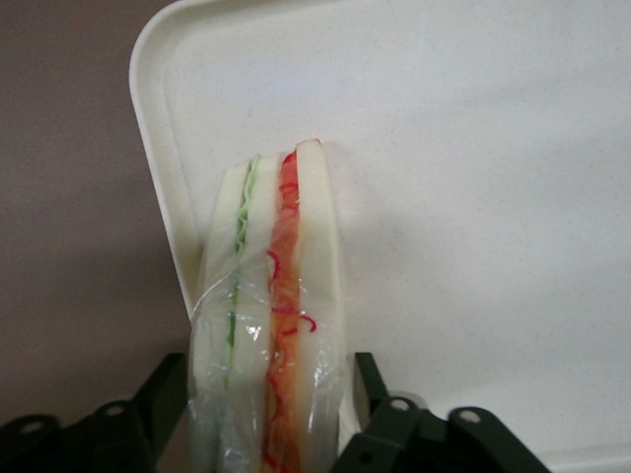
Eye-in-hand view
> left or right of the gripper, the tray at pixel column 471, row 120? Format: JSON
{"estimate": "right"}
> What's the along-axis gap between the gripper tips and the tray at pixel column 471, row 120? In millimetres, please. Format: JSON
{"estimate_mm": 29}
